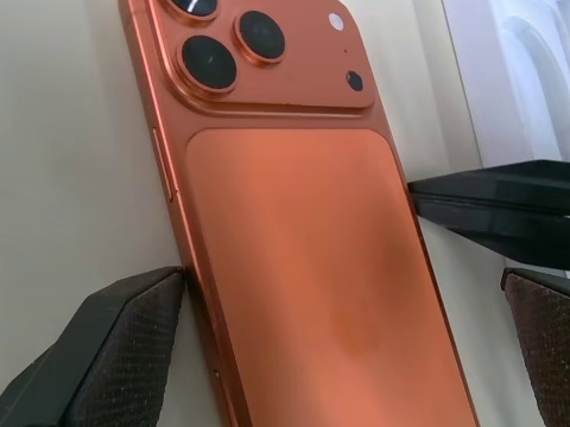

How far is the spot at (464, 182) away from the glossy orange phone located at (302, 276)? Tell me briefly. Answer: Best guess: 6.2 cm.
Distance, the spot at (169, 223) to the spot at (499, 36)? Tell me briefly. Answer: About 14.7 cm, straight-line.
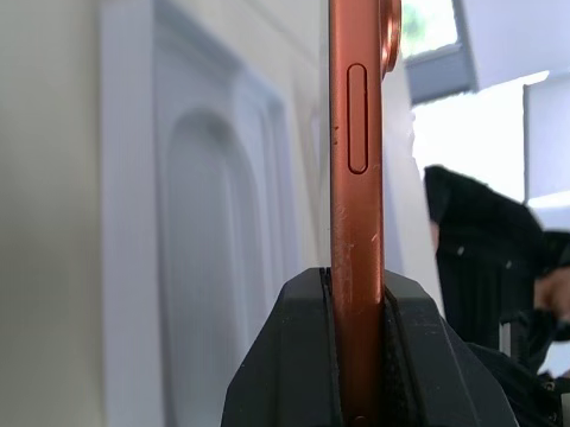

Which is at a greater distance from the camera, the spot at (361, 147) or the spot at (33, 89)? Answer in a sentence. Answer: The spot at (33, 89) is the farther one.
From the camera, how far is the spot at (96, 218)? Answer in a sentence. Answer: The camera is 13.1 cm from the spot at (96, 218).
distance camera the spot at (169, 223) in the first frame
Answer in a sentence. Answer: It's roughly 10.0 cm from the lens.
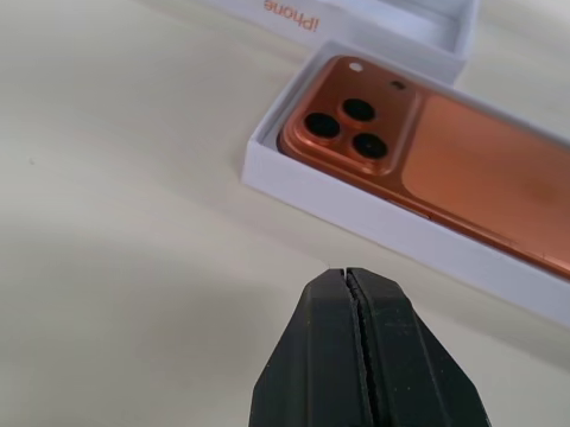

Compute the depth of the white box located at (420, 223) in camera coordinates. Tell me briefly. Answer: Estimated at 13.6 cm.
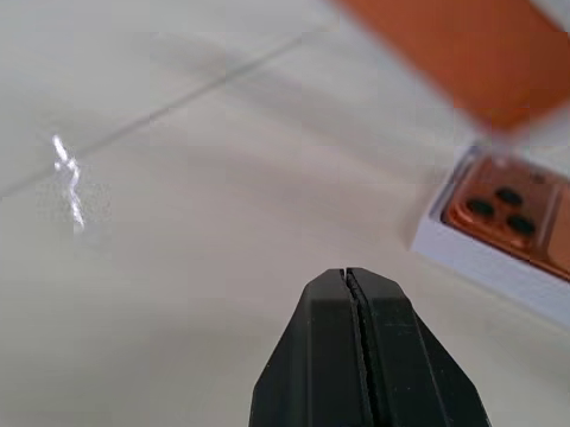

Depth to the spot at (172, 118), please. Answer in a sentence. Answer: The spot at (172, 118) sits about 22.8 cm away.
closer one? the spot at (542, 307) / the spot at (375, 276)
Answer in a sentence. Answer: The spot at (375, 276) is closer.
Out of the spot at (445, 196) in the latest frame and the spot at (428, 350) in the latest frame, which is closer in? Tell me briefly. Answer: Should be the spot at (428, 350) in the latest frame.
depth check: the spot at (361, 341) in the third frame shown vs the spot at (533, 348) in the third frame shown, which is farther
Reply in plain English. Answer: The spot at (533, 348) in the third frame shown, I'd say.
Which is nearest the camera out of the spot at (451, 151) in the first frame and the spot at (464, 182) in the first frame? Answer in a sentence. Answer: The spot at (464, 182) in the first frame is the nearer one.
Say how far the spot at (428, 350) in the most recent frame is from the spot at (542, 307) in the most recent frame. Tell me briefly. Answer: 12.9 cm or so.
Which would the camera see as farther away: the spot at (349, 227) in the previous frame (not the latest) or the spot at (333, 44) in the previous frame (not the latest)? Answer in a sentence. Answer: The spot at (333, 44) in the previous frame (not the latest) sits farther back.
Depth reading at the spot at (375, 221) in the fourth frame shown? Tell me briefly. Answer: 19.2 cm from the camera.
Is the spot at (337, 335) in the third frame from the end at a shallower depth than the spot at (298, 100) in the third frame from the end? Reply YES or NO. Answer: YES.
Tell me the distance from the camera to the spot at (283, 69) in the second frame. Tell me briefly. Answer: Looks like 27.0 cm.
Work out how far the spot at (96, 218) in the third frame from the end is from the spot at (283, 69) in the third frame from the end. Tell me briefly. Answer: Best guess: 17.0 cm.
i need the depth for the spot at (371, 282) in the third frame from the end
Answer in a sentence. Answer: Its depth is about 7.3 cm.
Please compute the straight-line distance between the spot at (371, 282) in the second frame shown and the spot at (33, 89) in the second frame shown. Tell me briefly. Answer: Estimated: 9.9 cm.
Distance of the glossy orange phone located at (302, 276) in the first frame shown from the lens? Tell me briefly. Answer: Roughly 10.4 cm from the viewpoint.
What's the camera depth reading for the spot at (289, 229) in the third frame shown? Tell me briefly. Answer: 14.1 cm.
